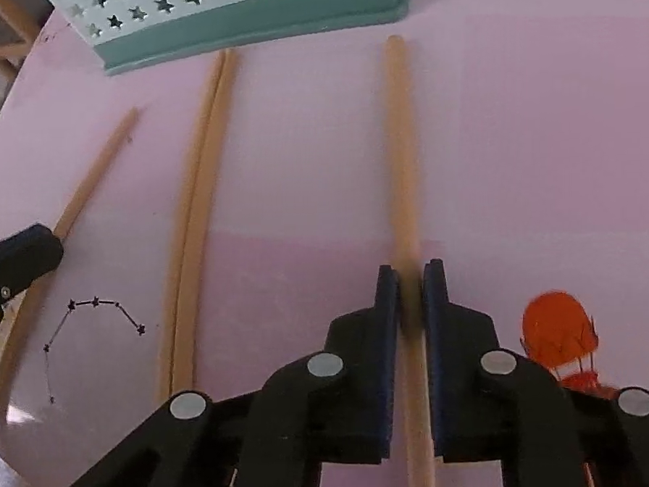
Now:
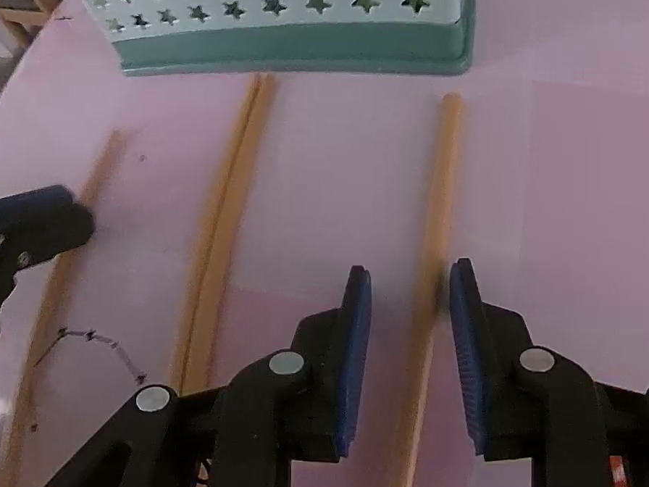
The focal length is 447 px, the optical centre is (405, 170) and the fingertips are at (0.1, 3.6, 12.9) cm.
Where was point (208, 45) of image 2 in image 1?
[175, 33]
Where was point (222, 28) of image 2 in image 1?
[185, 15]
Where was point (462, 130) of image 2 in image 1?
[406, 70]
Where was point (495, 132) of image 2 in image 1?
[433, 66]
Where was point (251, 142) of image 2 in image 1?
[219, 117]
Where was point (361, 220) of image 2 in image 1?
[317, 163]
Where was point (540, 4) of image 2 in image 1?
out of view
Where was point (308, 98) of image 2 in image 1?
[267, 64]
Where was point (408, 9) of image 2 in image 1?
out of view
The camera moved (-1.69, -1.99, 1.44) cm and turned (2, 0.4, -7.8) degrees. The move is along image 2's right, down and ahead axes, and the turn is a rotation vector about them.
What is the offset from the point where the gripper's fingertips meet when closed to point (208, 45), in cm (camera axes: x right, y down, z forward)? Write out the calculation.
In image 1: (175, 33)
Lens distortion: too large to triangulate
Estimated depth ~ 17.9 cm
Right of the camera ~ -8.8 cm
Down from the camera ~ -5.6 cm
From the fingertips = (right, down, depth) - fingertips = (-8.8, -5.6, 17.9) - (0.1, 3.6, 12.9) = (-8.9, -9.2, 5.0) cm
Is that point where the fingertips would close? no
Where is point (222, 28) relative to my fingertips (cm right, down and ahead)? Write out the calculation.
In image 1: (185, 15)
Lens distortion: too large to triangulate
Estimated depth ~ 17.1 cm
Right of the camera ~ -7.8 cm
Down from the camera ~ -6.0 cm
From the fingertips = (right, down, depth) - fingertips = (-7.8, -6.0, 17.1) - (0.1, 3.6, 12.9) = (-7.9, -9.6, 4.2) cm
Is that point where the fingertips would close? no
